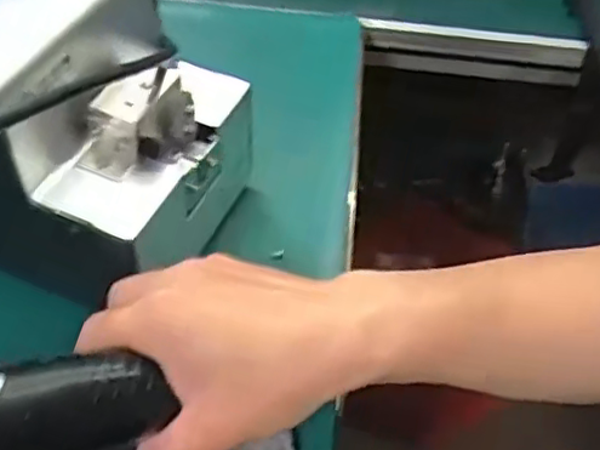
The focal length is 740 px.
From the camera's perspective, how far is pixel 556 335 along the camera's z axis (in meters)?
0.32

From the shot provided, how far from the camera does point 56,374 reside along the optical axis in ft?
0.93

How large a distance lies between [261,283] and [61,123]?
0.470ft

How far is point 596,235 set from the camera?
1.22 m

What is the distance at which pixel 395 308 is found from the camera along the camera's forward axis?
11.63 inches

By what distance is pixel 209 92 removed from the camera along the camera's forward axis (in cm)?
41.3

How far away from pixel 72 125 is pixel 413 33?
31.4 cm

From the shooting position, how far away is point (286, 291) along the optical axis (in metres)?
0.30

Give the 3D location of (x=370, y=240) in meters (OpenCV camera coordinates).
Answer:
(0.108, 0.023, 1.118)

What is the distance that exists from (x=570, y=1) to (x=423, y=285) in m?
0.44

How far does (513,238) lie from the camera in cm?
119.7

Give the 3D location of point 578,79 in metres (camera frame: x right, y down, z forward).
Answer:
(0.239, -0.125, 0.619)

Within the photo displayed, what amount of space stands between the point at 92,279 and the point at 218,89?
126mm

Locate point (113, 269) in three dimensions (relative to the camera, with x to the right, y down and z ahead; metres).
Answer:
(-0.087, 0.021, 0.349)

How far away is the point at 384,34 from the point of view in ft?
1.94

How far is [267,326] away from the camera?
281mm

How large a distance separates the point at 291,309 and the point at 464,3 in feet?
1.49
